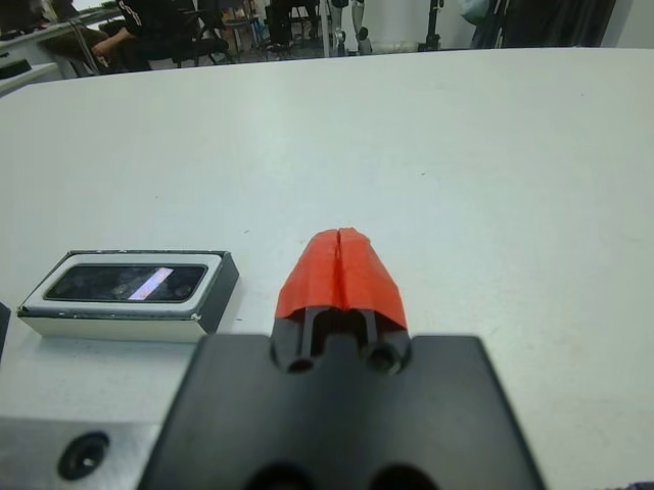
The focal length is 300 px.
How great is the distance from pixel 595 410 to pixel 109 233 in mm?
307

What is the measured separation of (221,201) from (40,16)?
2859mm

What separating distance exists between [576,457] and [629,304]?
0.088 meters

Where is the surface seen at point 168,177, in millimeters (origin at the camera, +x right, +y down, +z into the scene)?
(-158, -81, 284)

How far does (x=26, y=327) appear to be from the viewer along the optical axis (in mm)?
172

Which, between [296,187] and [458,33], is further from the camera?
[458,33]

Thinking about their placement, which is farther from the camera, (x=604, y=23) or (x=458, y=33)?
(x=458, y=33)

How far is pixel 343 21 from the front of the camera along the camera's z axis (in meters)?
2.730

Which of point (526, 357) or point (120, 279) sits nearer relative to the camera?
point (526, 357)

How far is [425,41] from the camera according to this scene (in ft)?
9.085

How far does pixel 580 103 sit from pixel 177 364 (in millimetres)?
439

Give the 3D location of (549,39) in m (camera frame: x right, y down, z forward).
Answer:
(1.414, -1.500, 1.985)

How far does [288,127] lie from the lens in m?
0.341

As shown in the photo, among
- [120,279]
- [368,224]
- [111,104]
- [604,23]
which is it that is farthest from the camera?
[604,23]

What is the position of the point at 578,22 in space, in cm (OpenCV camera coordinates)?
(151.2, -150.9, 183.4)

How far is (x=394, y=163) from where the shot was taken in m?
0.264

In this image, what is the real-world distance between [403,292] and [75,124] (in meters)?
0.525

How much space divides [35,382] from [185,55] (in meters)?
2.769

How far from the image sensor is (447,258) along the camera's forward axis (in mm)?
182

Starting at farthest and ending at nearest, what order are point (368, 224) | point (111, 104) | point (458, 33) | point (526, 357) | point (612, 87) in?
point (458, 33), point (111, 104), point (612, 87), point (368, 224), point (526, 357)

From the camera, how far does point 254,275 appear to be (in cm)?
18.6

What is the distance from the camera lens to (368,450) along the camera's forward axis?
43 millimetres

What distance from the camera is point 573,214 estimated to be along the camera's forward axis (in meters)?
0.199
